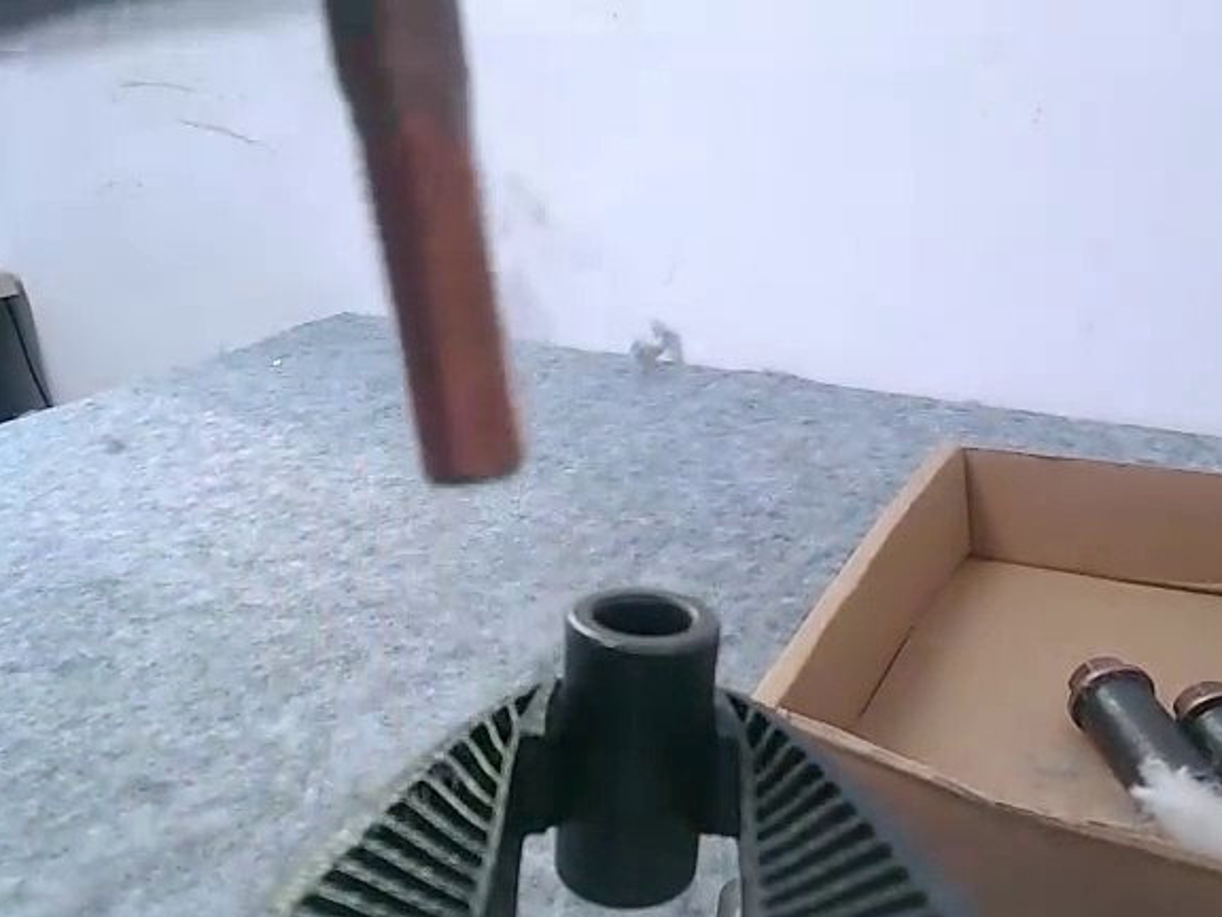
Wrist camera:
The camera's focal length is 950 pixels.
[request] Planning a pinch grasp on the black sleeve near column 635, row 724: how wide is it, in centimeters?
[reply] 1.9cm
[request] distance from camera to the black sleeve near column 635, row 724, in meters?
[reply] 0.111m
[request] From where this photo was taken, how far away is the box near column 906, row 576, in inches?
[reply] 10.8in
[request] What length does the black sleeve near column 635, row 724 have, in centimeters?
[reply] 4.0cm
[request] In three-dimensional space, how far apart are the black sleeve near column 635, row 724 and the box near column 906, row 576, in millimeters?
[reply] 178mm
